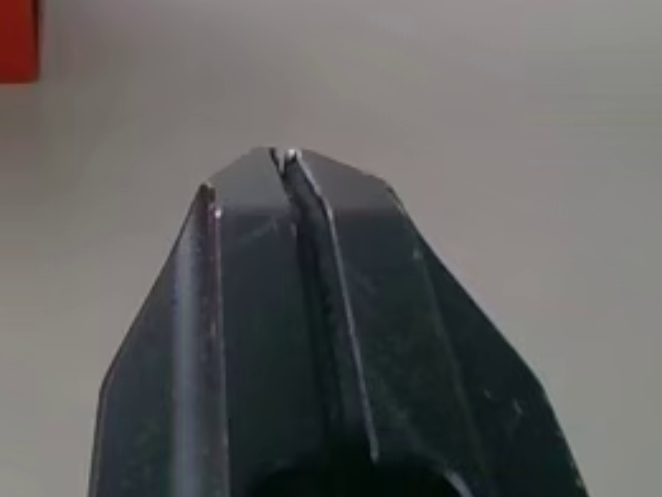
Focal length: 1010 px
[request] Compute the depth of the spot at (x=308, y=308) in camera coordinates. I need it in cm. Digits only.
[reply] 7.0
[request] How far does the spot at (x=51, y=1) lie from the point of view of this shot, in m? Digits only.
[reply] 0.235
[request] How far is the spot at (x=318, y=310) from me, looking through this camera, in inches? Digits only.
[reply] 2.7
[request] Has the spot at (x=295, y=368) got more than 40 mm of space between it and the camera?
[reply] yes
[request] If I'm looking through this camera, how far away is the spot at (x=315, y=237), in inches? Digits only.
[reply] 3.0
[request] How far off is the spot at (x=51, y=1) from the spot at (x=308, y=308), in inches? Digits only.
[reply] 7.5
